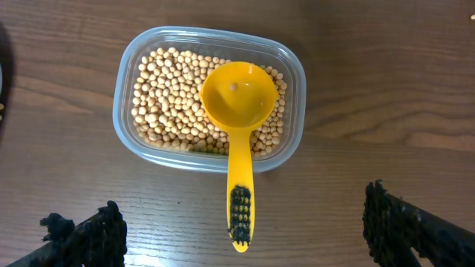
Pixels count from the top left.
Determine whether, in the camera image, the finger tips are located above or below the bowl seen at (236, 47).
below

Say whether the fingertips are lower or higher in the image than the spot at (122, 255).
higher

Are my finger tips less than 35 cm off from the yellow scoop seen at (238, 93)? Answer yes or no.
yes

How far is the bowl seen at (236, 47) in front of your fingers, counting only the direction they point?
around 16.4 cm

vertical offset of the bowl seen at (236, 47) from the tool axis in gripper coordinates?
5.0 cm up

